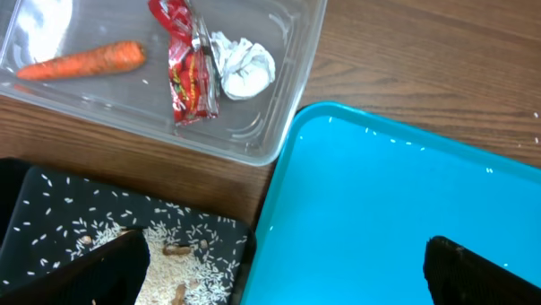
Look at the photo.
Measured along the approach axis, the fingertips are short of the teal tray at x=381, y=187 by 22 centimetres.
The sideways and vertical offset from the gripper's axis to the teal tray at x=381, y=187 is 11 centimetres right and 13 centimetres down.
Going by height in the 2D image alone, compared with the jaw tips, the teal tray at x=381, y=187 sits higher.
